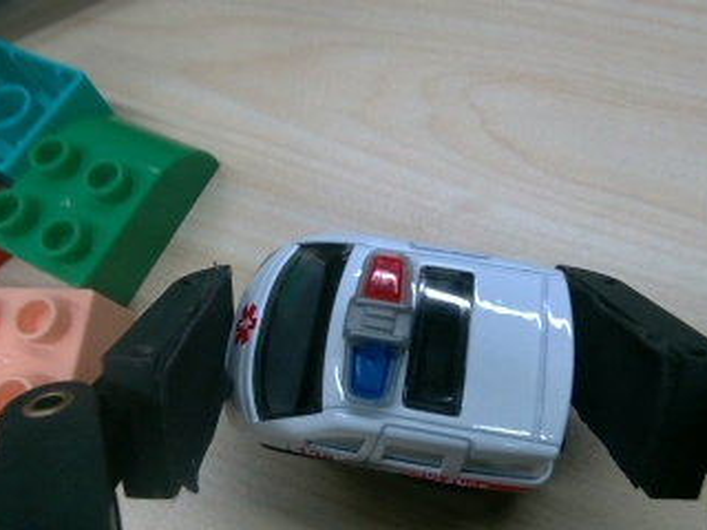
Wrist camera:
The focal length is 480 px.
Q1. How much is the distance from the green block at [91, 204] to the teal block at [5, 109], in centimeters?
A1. Roughly 4.3 centimeters.

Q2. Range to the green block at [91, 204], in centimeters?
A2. Roughly 11.0 centimeters.

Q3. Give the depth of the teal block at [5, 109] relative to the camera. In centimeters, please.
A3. Roughly 12.4 centimeters.

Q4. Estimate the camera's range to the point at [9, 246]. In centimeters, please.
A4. Roughly 10.6 centimeters.

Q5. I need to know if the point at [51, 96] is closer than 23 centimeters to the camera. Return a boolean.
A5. True

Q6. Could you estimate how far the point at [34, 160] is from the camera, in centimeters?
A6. Roughly 11.0 centimeters.

